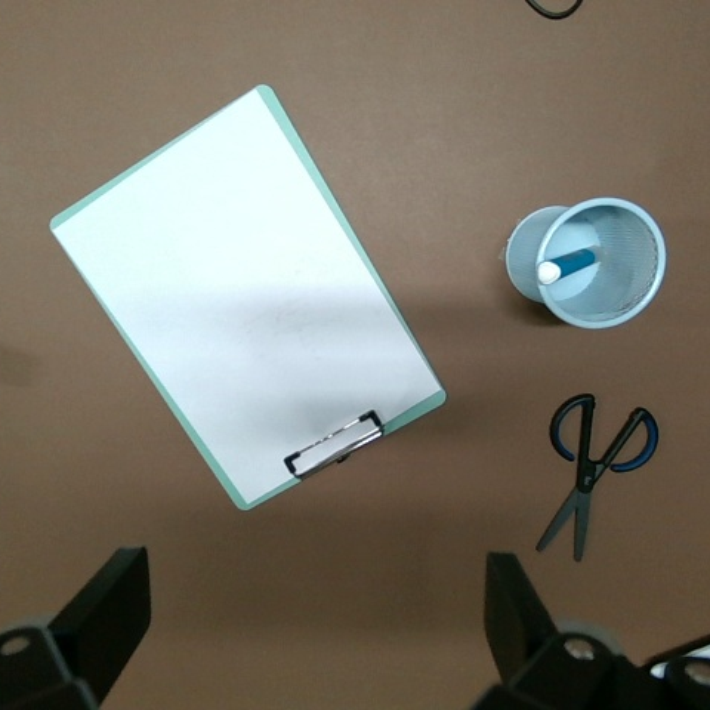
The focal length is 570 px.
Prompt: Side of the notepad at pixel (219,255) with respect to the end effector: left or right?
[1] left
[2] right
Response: 1

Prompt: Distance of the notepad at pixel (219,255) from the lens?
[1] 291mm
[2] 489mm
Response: 2

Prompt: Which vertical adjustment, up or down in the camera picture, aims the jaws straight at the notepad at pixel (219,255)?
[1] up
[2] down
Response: 1

